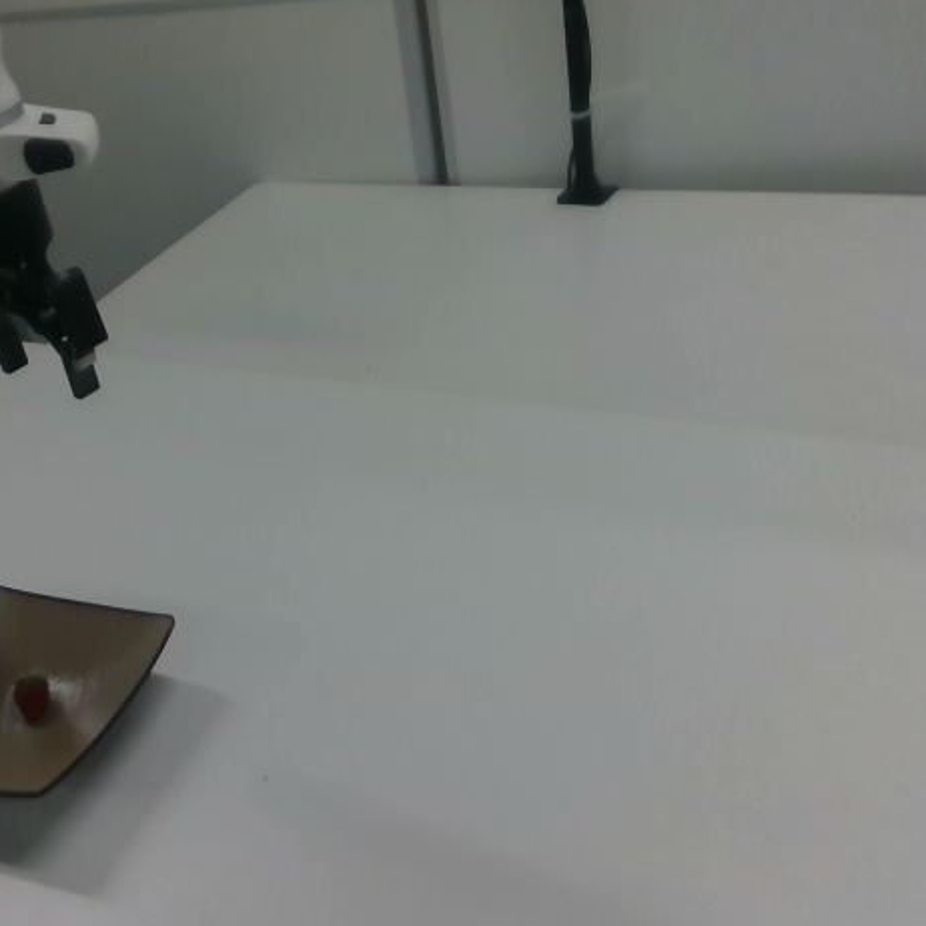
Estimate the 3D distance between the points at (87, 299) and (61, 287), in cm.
2.4
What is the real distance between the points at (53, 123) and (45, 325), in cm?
14.6
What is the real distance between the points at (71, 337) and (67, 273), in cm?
4.6
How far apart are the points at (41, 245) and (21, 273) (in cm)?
2.5
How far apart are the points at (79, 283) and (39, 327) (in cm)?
4.9
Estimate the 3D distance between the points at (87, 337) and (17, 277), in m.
0.067
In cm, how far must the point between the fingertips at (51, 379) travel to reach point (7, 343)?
5.0
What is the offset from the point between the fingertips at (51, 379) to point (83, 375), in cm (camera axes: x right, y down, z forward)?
3.5, 0.0, -4.8
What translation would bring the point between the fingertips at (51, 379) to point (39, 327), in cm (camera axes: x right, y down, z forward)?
0.7, -3.5, -6.8
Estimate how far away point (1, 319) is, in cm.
96.5
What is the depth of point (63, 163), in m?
0.837
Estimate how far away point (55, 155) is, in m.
0.833
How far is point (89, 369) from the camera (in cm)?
91.5
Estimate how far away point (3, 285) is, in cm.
90.6
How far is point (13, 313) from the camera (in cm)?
91.9
